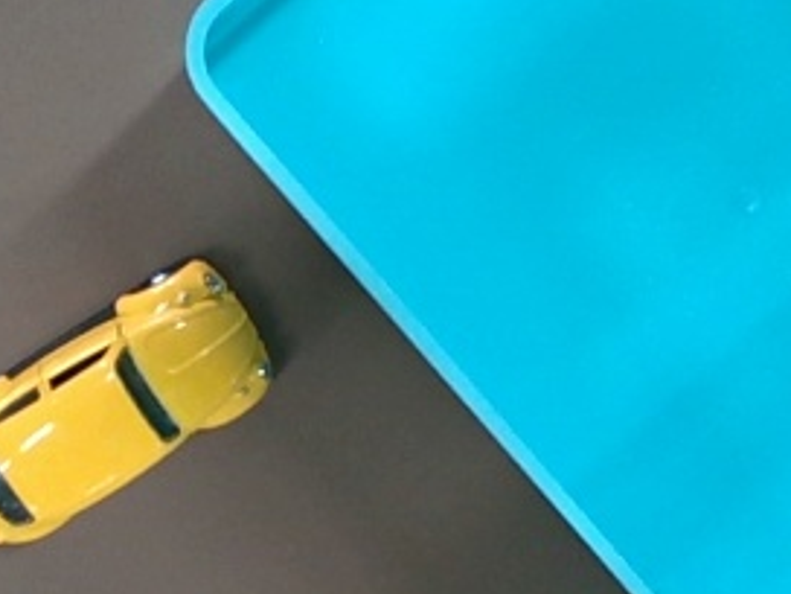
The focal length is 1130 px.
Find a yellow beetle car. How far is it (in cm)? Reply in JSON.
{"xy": [167, 368], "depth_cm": 32.2}
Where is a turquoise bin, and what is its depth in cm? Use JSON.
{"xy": [711, 71], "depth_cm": 35.2}
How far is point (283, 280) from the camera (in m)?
0.349
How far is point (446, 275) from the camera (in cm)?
35.5
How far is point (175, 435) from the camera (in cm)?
32.5
